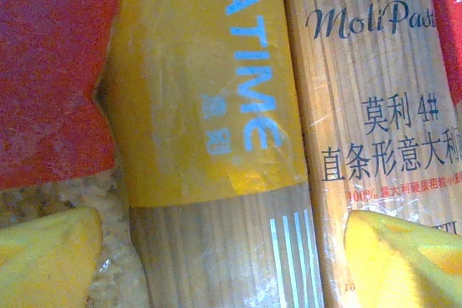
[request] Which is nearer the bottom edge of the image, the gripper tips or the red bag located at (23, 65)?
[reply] The gripper tips
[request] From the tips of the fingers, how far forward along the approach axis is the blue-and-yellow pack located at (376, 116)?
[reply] 5.0 cm
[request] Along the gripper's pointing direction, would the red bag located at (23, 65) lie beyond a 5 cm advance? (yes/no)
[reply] No
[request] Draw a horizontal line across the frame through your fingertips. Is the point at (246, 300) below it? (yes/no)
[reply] Yes
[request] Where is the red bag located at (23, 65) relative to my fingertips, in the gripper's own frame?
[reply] Left 6.0 cm, up 4.0 cm, forward 2.4 cm
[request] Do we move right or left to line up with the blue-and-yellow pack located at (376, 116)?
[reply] Right
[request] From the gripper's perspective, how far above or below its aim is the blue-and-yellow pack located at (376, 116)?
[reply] Up 1.0 cm
